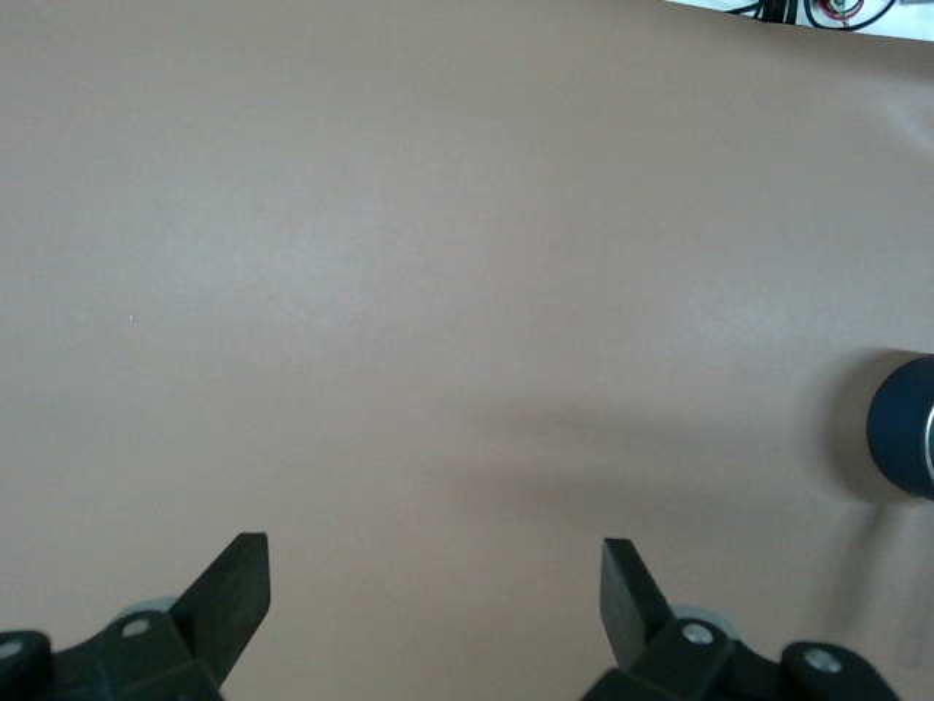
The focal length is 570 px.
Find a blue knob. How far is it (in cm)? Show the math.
Pixel: (899, 419)
Endpoints: (900, 368), (900, 487)
Size in pixels = 487 - 368 = 119 px
Actual size ≈ 12.6 cm
Depth = focal length · actual size / size in pixels = 570 · 12.6 / 119 = 60.4 cm
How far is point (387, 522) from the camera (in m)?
0.614
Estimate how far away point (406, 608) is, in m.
0.618
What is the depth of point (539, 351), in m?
0.612
